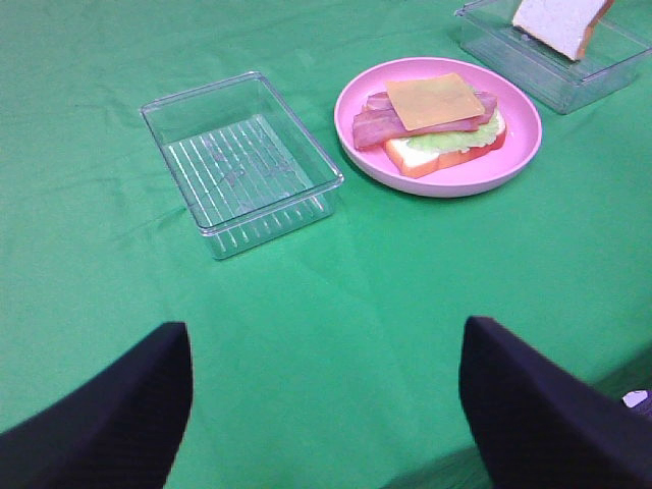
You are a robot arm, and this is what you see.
1. For this image, is pixel (434, 101) less than 100 centimetres away from the camera?
Yes.
2. the depth at pixel (594, 112)? (in cm) Round it. Leave out the unit.
57
3. If I'm looking through this camera, how far away is pixel (617, 291)? (in cm) Round it. Leave out the unit.
42
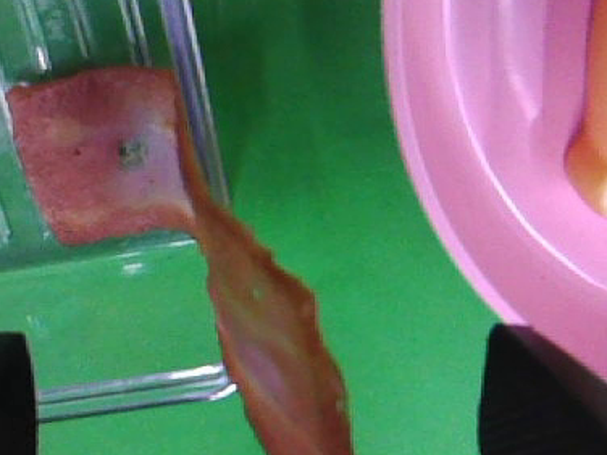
4. For this image, is pixel (536, 315) less than 13 centimetres away from the camera?
No.
5. the depth at pixel (391, 73)? (in cm) Round it. Leave out the unit.
15
6. If I'm looking through this camera, how far away is pixel (228, 94)? (in cm) Round it. Leave out the unit.
18
